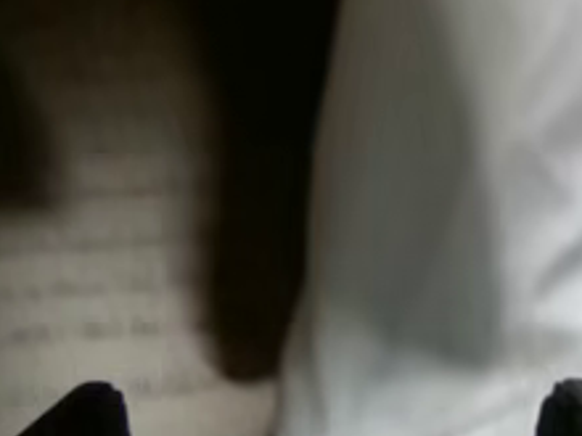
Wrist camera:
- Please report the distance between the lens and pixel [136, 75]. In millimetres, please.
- 116mm.
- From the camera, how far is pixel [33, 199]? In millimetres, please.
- 118mm.
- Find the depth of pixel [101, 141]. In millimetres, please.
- 118mm.
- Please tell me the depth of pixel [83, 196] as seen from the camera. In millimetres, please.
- 120mm.
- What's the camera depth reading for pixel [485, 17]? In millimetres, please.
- 121mm.
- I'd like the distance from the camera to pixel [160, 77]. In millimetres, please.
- 117mm.
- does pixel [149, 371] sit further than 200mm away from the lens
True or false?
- False.
